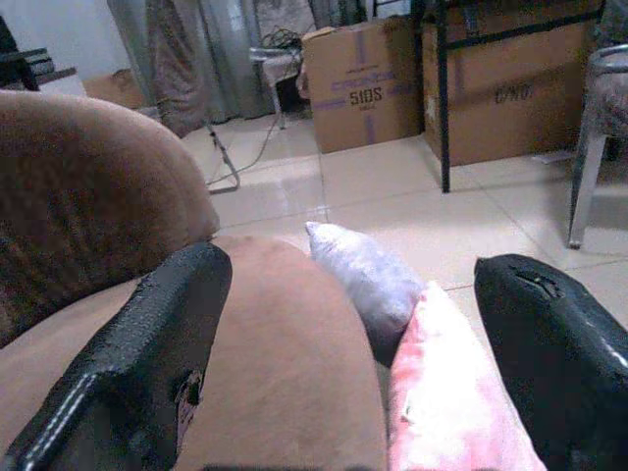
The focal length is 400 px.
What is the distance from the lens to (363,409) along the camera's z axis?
0.34 m

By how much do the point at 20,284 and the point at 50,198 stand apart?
124 millimetres

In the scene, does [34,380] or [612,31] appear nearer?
[34,380]

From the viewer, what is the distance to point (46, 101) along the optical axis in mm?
535

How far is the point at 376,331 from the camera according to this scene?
1.689 ft

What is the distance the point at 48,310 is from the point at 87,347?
613 mm

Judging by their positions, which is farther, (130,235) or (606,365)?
(130,235)

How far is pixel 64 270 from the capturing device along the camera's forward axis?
1.824 ft

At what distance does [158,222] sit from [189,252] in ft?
1.72

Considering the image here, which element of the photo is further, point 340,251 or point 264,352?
point 340,251

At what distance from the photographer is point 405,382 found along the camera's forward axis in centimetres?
42.1

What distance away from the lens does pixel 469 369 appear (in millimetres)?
414

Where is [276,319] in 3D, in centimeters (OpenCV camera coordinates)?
(-4.5, 9.0, 43.2)

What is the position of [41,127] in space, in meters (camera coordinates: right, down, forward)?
(-0.365, -0.144, 0.521)

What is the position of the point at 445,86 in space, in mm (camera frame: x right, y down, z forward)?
(406, -475, 1266)

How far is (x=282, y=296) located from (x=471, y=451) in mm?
247

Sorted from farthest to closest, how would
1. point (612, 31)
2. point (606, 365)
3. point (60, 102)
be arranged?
point (612, 31), point (60, 102), point (606, 365)

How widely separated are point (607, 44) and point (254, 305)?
3.924 ft

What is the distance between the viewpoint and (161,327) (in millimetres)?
65

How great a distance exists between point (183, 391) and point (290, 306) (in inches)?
15.31

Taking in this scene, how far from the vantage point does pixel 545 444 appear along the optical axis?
74 mm

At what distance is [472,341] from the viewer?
45.7cm

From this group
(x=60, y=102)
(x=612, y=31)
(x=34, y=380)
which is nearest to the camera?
(x=34, y=380)
